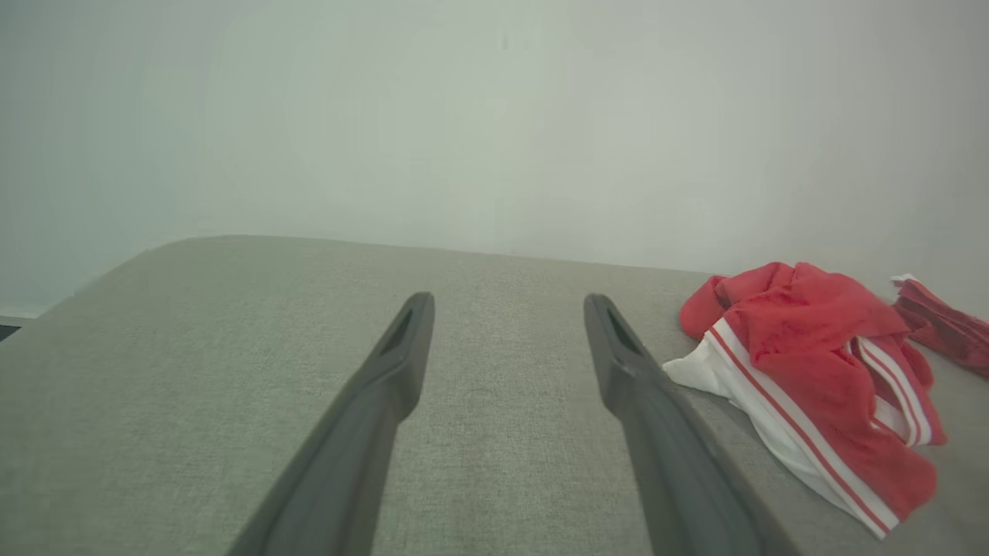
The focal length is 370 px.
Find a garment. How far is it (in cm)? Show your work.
Position in the image: (801, 354)
Edges: (769, 449), (883, 303)
Span in pixels = sqrt((883 - 769)**2 + (449 - 303)**2) = 185 px
True span ~ 12.3 cm
Depth = focal length * true span / span in pixels = 370 * 12.3 / 185 = 24.6 cm
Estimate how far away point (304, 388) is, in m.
0.239
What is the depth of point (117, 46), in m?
0.465
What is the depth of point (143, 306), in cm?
29.8
